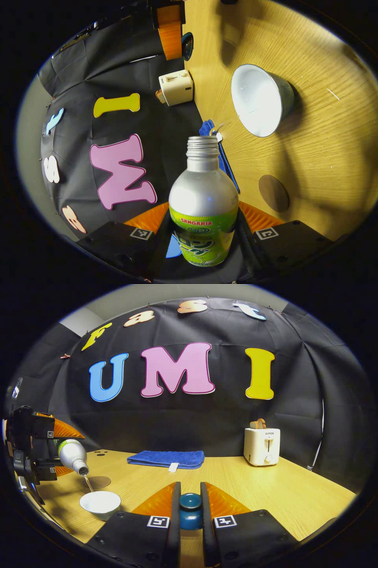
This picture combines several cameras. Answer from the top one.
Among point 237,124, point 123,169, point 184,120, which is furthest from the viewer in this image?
point 184,120

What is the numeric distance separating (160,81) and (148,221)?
589mm

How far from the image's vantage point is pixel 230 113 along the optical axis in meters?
0.31

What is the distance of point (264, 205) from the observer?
26.0 centimetres

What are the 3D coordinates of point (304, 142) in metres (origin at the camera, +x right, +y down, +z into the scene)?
(0.144, 0.000, 0.109)

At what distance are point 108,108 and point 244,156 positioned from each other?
71.7 cm

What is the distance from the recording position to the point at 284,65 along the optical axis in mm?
90

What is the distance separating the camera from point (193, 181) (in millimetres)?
86

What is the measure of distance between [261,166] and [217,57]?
318mm

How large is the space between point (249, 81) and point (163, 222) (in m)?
0.18

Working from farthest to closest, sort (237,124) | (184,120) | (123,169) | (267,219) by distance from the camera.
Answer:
(184,120)
(123,169)
(237,124)
(267,219)

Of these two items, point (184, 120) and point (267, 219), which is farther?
point (184, 120)

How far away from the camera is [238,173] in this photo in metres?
0.39

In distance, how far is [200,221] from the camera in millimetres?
72

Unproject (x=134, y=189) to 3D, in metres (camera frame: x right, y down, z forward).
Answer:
(-0.215, 0.203, 0.426)

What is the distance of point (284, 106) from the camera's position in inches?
3.34

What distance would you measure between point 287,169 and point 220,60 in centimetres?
29.9

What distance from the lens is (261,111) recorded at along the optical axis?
123 mm

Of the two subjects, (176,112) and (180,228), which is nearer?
(180,228)

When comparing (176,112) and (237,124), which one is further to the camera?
(176,112)

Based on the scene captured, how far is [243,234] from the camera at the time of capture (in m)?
0.06

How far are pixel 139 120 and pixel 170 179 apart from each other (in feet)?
1.14

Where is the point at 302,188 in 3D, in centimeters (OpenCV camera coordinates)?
(17.1, 8.1, 12.0)
